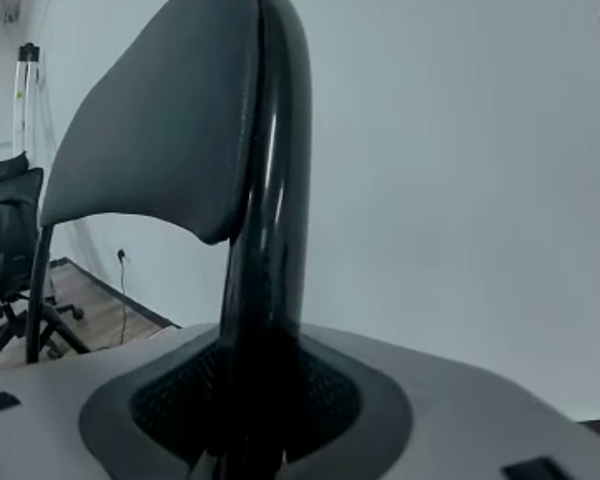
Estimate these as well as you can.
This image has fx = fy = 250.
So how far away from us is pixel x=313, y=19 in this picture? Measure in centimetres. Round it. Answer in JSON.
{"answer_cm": 32}
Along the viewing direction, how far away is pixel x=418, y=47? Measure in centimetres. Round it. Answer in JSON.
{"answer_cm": 29}
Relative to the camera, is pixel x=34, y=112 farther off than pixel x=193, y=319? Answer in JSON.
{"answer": true}
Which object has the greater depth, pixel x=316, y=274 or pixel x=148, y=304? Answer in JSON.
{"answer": "pixel x=148, y=304"}
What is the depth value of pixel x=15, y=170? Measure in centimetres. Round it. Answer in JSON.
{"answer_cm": 90}
